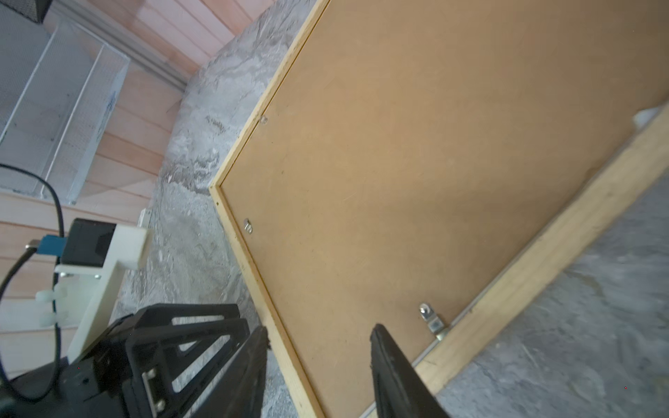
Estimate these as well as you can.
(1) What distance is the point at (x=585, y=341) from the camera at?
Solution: Roughly 107 mm from the viewpoint.
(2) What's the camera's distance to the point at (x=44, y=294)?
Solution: About 162 mm from the camera.
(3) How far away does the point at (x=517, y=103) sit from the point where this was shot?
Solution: 139 mm.
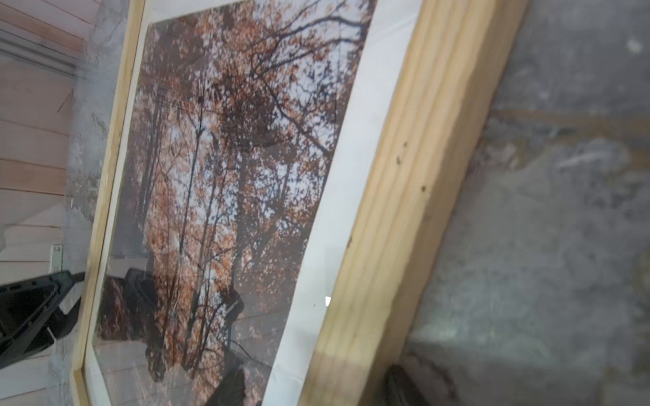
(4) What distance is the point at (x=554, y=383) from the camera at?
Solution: Roughly 71 mm from the viewpoint.
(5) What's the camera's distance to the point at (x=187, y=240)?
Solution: About 184 mm from the camera.
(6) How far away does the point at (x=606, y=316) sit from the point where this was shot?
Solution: 67 mm.
